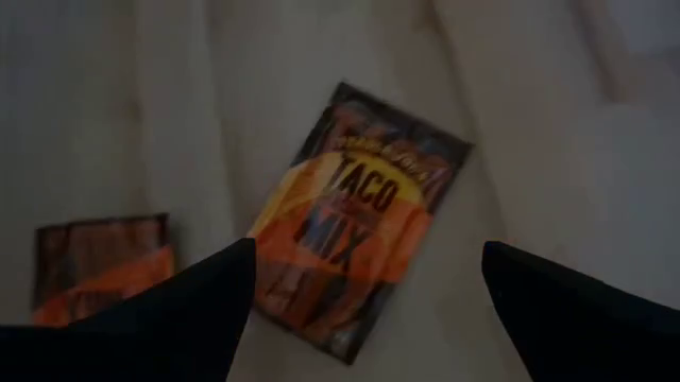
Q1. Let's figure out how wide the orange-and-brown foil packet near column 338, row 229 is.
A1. Around 7.6 cm, I'd say.

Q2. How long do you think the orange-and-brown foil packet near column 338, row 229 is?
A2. It's about 12.5 cm long.

